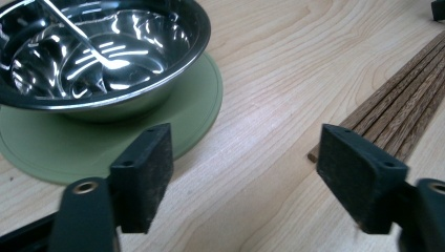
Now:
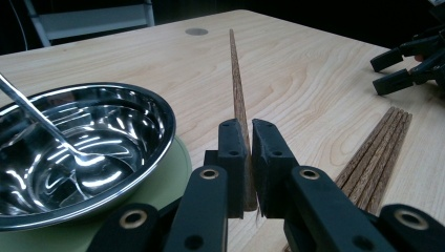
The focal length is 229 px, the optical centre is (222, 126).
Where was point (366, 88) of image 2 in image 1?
[421, 13]
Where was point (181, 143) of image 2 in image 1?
[210, 58]
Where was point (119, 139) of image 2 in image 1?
[145, 49]
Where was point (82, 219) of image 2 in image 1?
[115, 123]
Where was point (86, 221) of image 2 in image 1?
[119, 124]
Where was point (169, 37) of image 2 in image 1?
out of view
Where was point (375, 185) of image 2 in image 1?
[422, 111]
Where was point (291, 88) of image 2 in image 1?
[331, 10]
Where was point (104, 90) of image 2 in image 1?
out of view
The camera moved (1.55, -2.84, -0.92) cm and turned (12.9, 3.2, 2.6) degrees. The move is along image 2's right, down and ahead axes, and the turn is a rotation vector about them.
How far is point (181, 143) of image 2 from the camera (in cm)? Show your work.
In image 1: (210, 58)
Lens distortion: small
Without the rotation = (210, 58) rotated by (-12.9, -3.2, -2.6) degrees = (196, 112)
Parallax in y = 112 - 143 = -31 px
Pixels from centre = 112 - 126 = -14 px
Depth = (focal length * move down - pixels from centre * move ahead) / parallax = (229 * (-2.84) - (-14) * (-0.92)) / (-31) = (-650.36 - 12.88) / (-31) = -663.24 / (-31) = 21.4 cm
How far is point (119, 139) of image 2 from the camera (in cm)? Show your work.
In image 1: (145, 49)
Lens distortion: small
Without the rotation = (145, 49) rotated by (-12.9, -3.2, -2.6) degrees = (132, 106)
Parallax in y = 106 - 139 = -33 px
Pixels from centre = 106 - 126 = -20 px
Depth = (focal length * move down - pixels from centre * move ahead) / parallax = (229 * (-2.84) - (-20) * (-0.92)) / (-33) = (-650.36 - 18.4) / (-33) = -668.76 / (-33) = 20.3 cm
